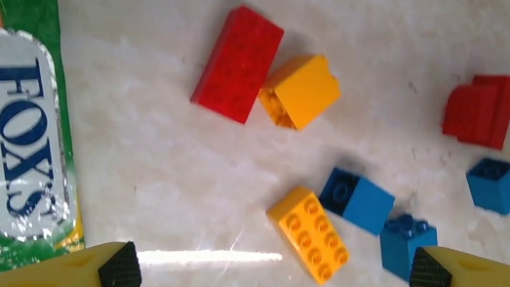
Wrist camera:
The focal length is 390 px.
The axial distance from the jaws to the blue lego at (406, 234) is sixteen centimetres.
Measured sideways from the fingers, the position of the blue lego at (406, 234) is ten centimetres to the right.
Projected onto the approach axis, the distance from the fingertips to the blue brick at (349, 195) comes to fifteen centimetres.
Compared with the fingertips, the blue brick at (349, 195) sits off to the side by five centimetres to the right.
